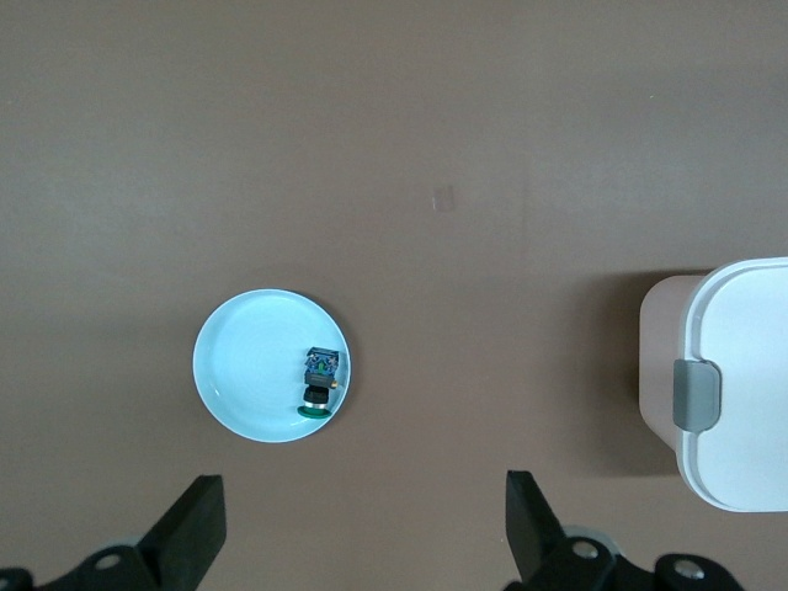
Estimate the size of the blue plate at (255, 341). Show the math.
Physical span ≈ 18.4 cm
Opposite edges: (193, 365), (350, 365)
Apparent span = 350 − 193 = 157 px
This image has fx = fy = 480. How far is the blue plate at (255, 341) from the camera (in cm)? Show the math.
Depth = focal length × physical span ÷ apparent span = 480 × 18.4 ÷ 157 = 56.3 cm
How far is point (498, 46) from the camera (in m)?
0.53
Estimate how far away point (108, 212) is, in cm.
55.3
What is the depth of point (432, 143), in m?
0.54
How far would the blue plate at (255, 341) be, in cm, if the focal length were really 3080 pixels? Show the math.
Depth = focal length × physical span ÷ apparent span = 3080 × 18.4 ÷ 157 = 361.0 cm
